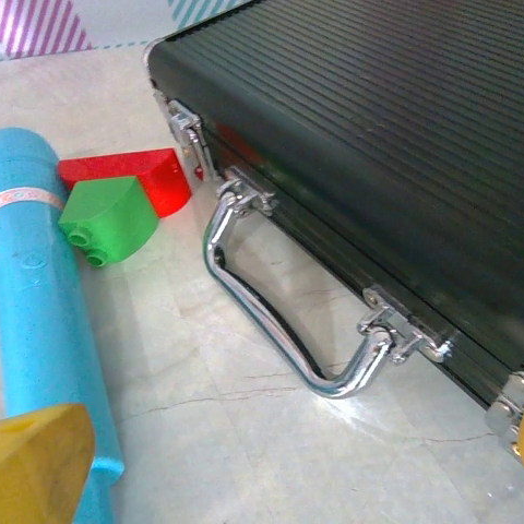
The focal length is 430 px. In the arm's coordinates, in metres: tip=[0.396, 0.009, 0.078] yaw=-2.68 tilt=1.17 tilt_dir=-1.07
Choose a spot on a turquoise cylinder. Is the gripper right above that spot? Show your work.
Turquoise cylinder: at (36, 338)
Spot straight below the gripper: (324, 495)
Offset right in the picture ≈ -0.101 m
Offset up in the picture ≈ 0.046 m
Picture right, in the arm's axes = (cos(yaw), sin(yaw)) = (cos(-2.68), sin(-2.68)) = (-0.895, -0.445)
Picture up, in the arm's axes = (-sin(yaw), cos(yaw)) = (0.445, -0.895)
Move = offset right × picture right + offset up × picture up = -0.101 × (-0.895, -0.445) + 0.046 × (0.445, -0.895) = (0.111, 0.004) m
New position = tip + move = (0.396, 0.009) + (0.111, 0.004) = (0.507, 0.013) m
Distance to move = √(0.111² + 0.004²) = 0.111 m
Lined up (within 0.02 m)? 0.111 ≥ 0.02, so no
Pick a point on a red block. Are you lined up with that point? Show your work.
Red block: at (165, 180)
Spot straight below the gripper: (324, 495)
Offset right in the picture ≈ -0.075 m
Offset up in the picture ≈ 0.142 m
Picture right, in the arm's axes = (cos(yaw), sin(yaw)) = (cos(-2.68), sin(-2.68)) = (-0.895, -0.445)
Picture up, in the arm's axes = (-sin(yaw), cos(yaw)) = (0.445, -0.895)
Move = offset right × picture right + offset up × picture up = -0.075 × (-0.895, -0.445) + 0.142 × (0.445, -0.895) = (0.130, -0.094) m
New position = tip + move = (0.396, 0.009) + (0.130, -0.094) = (0.526, -0.085) m
Distance to move = √(0.130² + (-0.094)²) = 0.160 m
Lined up (within 0.02 m)? 0.160 ≥ 0.02, so no
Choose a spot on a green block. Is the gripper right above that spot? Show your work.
Green block: at (107, 218)
Spot straight below the gripper: (324, 495)
Offset right in the picture ≈ -0.095 m
Offset up in the picture ≈ 0.112 m
Picture right, in the arm's axes = (cos(yaw), sin(yaw)) = (cos(-2.68), sin(-2.68)) = (-0.895, -0.445)
Picture up, in the arm's axes = (-sin(yaw), cos(yaw)) = (0.445, -0.895)
Move = offset right × picture right + offset up × picture up = -0.095 × (-0.895, -0.445) + 0.112 × (0.445, -0.895) = (0.135, -0.058) m
New position = tip + move = (0.396, 0.009) + (0.135, -0.058) = (0.531, -0.049) m
Distance to move = √(0.135² + (-0.058)²) = 0.147 m
Lined up (within 0.02 m)? 0.147 ≥ 0.02, so no
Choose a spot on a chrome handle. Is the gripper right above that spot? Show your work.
Chrome handle: at (282, 328)
Spot straight below the gripper: (324, 495)
Offset right in the picture ≈ -0.014 m
Offset up in the picture ≈ 0.059 m
Picture right, in the arm's axes = (cos(yaw), sin(yaw)) = (cos(-2.68), sin(-2.68)) = (-0.895, -0.445)
Picture up, in the arm's axes = (-sin(yaw), cos(yaw)) = (0.445, -0.895)
Move = offset right × picture right + offset up × picture up = -0.014 × (-0.895, -0.445) + 0.059 × (0.445, -0.895) = (0.039, -0.047) m
New position = tip + move = (0.396, 0.009) + (0.039, -0.047) = (0.435, -0.038) m
Distance to move = √(0.039² + (-0.047)²) = 0.061 m
Lined up (within 0.02 m)? 0.061 ≥ 0.02, so no
